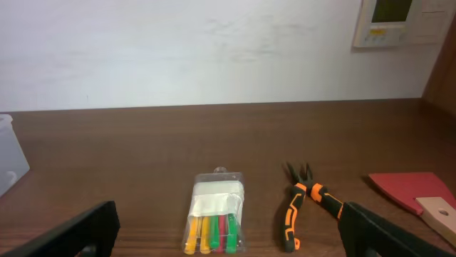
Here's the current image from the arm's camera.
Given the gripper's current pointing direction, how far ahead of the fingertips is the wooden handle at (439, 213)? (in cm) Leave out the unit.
14.3
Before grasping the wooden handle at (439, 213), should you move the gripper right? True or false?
true
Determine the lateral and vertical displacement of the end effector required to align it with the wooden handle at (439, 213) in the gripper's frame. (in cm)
26.1 right, then 14.1 down
